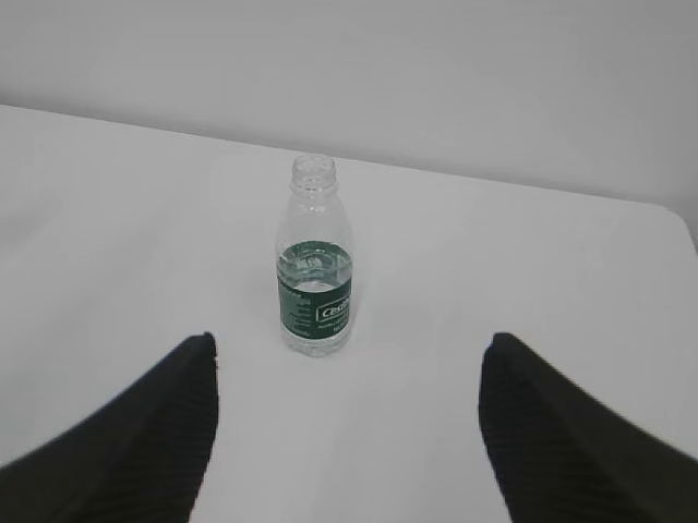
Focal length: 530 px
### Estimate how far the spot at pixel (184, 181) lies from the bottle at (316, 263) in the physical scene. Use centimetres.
Measured in 3D, the distance from the bottle at (316, 263) to the spot at pixel (184, 181) is 31.3 cm.

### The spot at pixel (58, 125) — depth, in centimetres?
Measured from the camera, the spot at pixel (58, 125) is 71.4 cm away.

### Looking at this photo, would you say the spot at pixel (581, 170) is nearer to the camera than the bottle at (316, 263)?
No

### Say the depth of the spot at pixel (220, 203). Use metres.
The spot at pixel (220, 203) is at a depth of 0.606 m.

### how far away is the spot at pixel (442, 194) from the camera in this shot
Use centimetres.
The spot at pixel (442, 194) sits 63.5 cm from the camera.

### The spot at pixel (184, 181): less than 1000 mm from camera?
Yes

